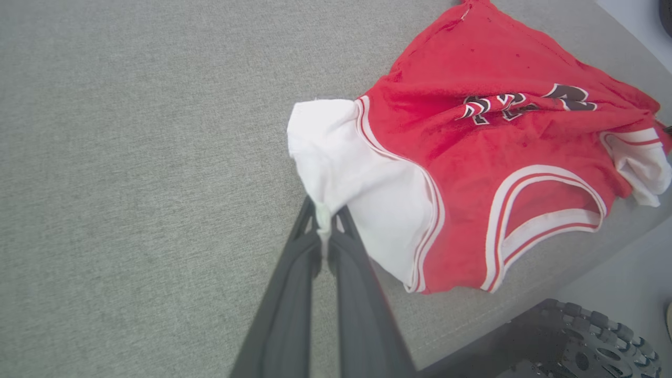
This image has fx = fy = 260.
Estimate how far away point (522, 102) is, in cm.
22.7
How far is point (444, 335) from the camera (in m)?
0.198
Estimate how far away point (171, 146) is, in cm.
19.3
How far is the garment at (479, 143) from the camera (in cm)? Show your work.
Actual size ≈ 22.8 cm
Edges: (412, 41), (543, 239)
Size in the image = √((543 − 412)² + (239 − 41)²) = 237 px
Depth = focal length × actual size ÷ size in the image = 260 × 22.8 ÷ 237 = 25.0 cm
